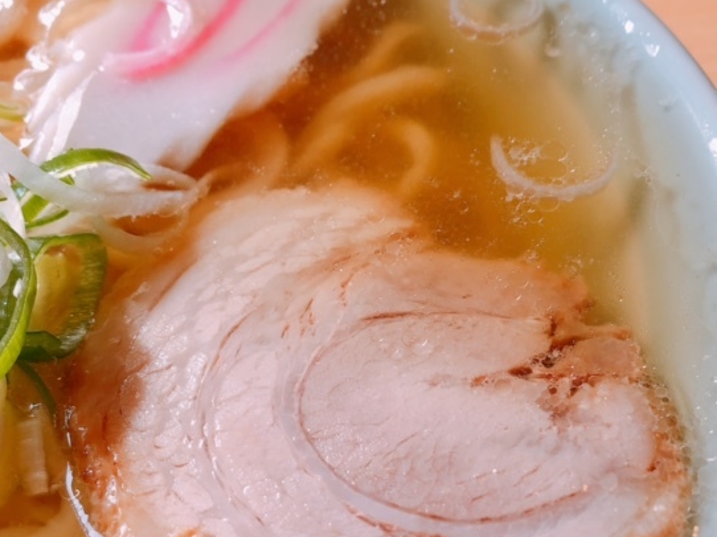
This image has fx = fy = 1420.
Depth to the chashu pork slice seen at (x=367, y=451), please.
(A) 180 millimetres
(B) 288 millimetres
(A) 180 millimetres
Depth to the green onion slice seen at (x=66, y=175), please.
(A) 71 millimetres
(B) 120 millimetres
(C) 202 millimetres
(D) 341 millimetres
(C) 202 millimetres
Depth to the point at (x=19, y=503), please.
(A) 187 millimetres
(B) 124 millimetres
(A) 187 millimetres
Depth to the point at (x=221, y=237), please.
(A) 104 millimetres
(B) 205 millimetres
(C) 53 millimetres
(B) 205 millimetres
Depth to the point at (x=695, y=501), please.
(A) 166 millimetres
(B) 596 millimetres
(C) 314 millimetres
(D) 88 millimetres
(A) 166 millimetres
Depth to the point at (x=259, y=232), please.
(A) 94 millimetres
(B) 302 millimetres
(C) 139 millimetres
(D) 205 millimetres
(D) 205 millimetres
